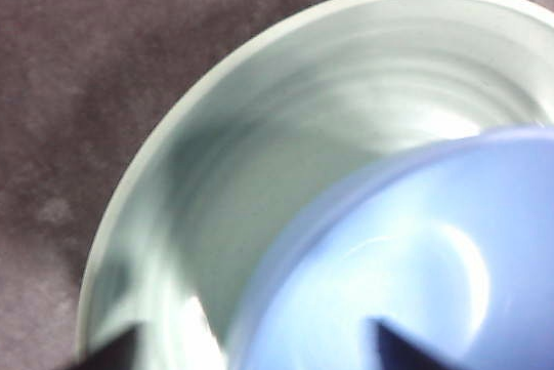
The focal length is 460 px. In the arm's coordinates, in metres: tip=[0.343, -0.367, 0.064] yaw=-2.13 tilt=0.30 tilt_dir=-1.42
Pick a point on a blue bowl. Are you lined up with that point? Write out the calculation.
Blue bowl: pixel (450, 240)
Where the gripper would land: (240, 295)
Error right in the image ≈ 0.073 m
Error up in the image ≈ 0.015 m
Image right, in the arm's axes = (cos(yaw), sin(yaw)) = (cos(-2.13), sin(-2.13)) = (-0.531, -0.848)
Image up, in the arm's axes = (-sin(yaw), cos(yaw)) = (0.848, -0.531)
Move = error right * image right + error up * image up = 0.073 * (-0.531, -0.848) + 0.015 * (0.848, -0.531) = (-0.026, -0.070) m
New position = tip + move = (0.343, -0.367) + (-0.026, -0.070) = (0.317, -0.437) m
Distance to move = sqrt((-0.026)^2 + (-0.070)^2) = 0.075 m
Lined up (within 0.02 m)? 0.075 >= 0.02, so no
